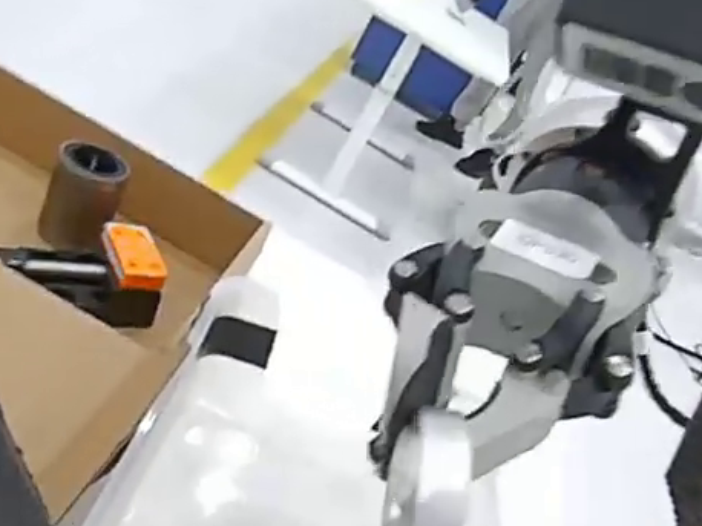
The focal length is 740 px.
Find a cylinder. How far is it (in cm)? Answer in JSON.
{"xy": [91, 177], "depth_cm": 52.3}
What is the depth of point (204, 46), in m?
2.959
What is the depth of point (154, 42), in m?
2.750
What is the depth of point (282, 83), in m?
3.063
